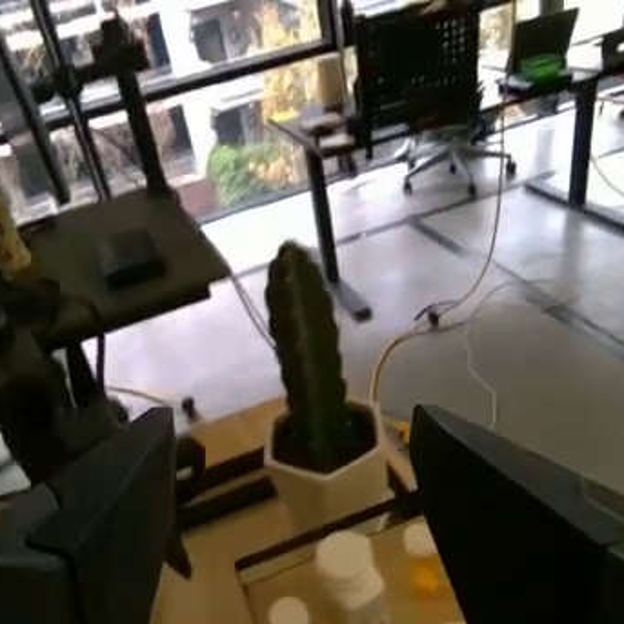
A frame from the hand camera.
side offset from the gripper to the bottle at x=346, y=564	Right 0.058 m.
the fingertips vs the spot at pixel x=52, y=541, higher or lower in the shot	Higher.
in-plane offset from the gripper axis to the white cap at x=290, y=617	Right 0.023 m, down 0.324 m.
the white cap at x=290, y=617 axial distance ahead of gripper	0.261 m.
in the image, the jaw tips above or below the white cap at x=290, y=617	Above.
